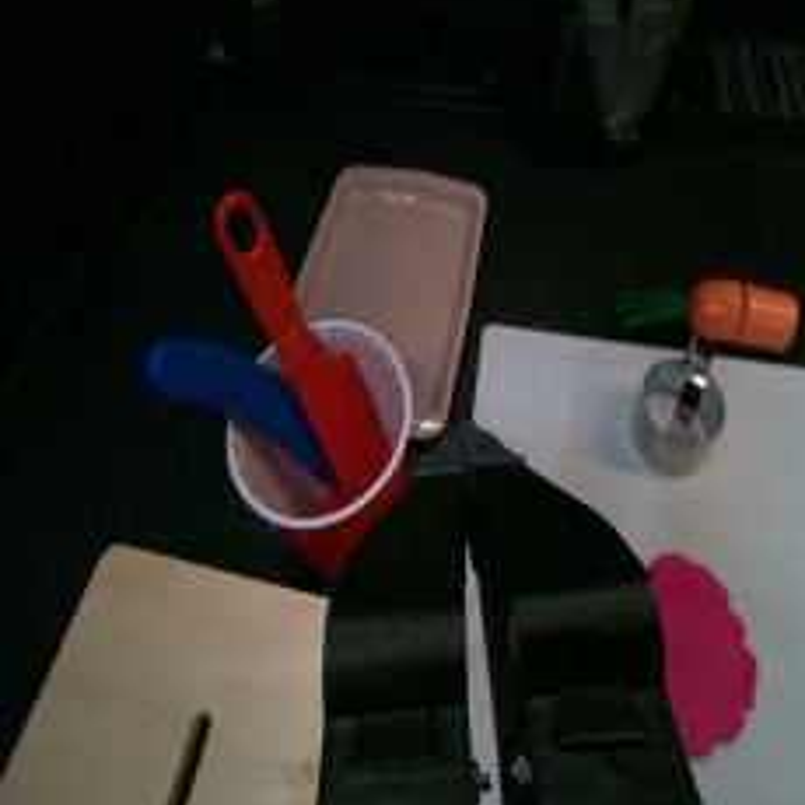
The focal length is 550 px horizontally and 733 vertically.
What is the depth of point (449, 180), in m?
0.495
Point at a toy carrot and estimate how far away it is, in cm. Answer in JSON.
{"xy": [740, 309], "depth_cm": 39.9}
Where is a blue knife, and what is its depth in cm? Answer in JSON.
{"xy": [229, 390], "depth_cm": 27.0}
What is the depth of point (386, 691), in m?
0.070
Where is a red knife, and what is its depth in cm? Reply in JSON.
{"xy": [274, 285], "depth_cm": 28.0}
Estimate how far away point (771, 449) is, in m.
0.380
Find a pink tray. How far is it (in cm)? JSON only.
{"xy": [393, 267], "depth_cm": 46.1}
